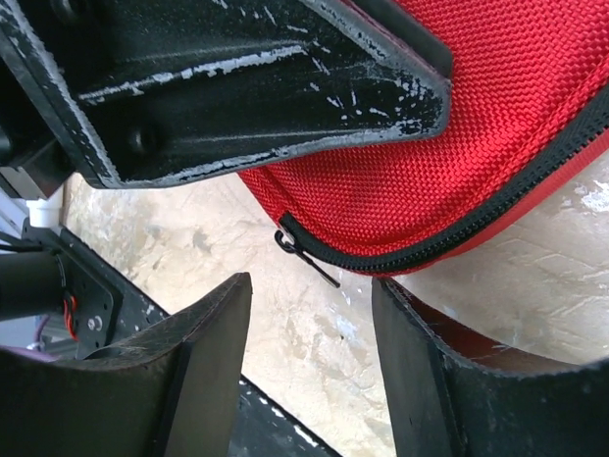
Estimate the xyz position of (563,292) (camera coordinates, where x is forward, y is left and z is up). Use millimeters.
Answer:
(159, -110, -27)

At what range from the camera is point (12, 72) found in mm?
75

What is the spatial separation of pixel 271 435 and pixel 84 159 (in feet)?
0.732

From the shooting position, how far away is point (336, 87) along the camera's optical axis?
8.2 cm

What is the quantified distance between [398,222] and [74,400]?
8.2 cm

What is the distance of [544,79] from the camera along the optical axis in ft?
0.282

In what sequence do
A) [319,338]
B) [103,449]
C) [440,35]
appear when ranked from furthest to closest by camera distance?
[319,338], [440,35], [103,449]

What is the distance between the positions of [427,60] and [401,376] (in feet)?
0.259

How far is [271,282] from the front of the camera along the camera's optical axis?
0.822 feet

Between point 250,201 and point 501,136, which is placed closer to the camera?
point 501,136

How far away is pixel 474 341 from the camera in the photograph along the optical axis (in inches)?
3.22

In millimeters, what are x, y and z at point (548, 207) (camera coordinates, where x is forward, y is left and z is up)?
(162, -105, 9)

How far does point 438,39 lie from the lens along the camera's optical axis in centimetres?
9.3

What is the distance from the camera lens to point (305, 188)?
0.120 metres

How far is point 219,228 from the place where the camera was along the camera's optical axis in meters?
0.277

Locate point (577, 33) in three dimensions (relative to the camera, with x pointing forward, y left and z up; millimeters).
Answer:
(82, -59, 42)

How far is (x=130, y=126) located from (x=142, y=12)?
0.026 meters

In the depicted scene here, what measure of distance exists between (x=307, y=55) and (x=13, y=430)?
74 millimetres

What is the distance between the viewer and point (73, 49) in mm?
77

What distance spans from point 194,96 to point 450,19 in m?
0.066

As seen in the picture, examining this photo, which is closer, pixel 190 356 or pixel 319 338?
pixel 190 356

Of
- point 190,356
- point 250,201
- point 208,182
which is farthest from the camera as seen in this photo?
point 208,182

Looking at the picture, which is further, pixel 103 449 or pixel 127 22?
pixel 127 22
